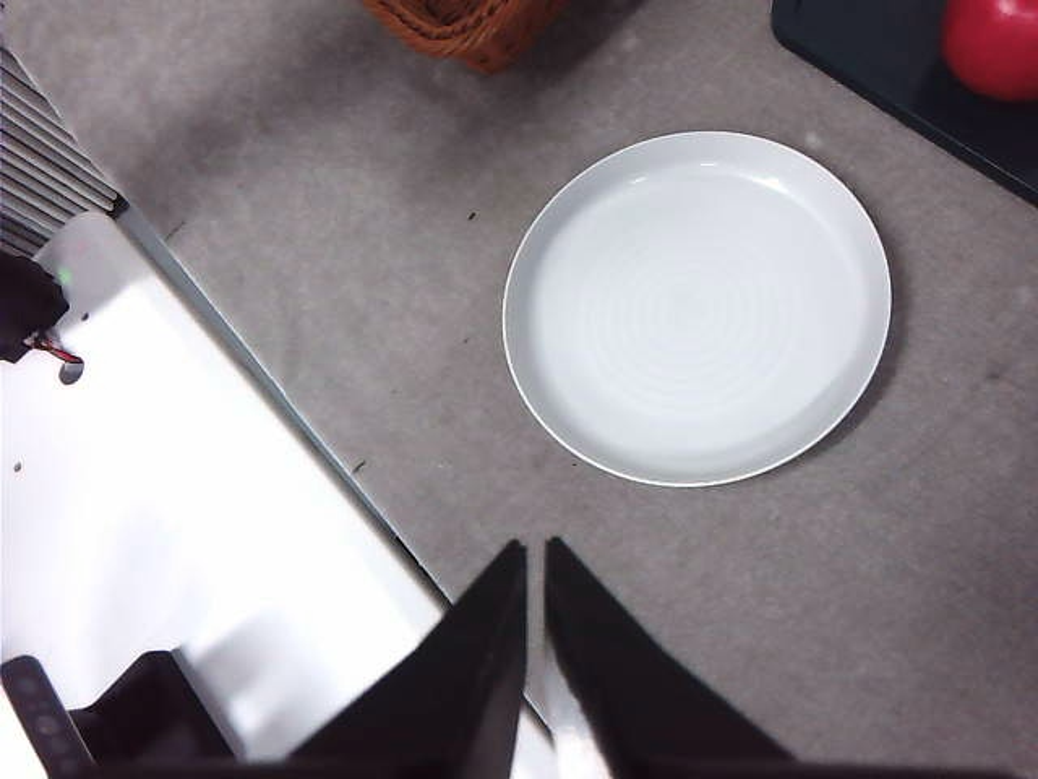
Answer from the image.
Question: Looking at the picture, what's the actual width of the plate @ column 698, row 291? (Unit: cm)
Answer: 18.6 centimeters

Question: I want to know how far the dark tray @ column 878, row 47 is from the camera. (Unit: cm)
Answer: 38.1 centimeters

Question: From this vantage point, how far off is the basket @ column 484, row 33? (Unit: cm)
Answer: 39.1 centimeters

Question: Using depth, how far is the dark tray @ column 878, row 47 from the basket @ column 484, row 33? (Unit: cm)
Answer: 20.6 centimeters

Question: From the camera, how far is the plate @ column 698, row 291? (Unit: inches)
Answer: 14.7 inches

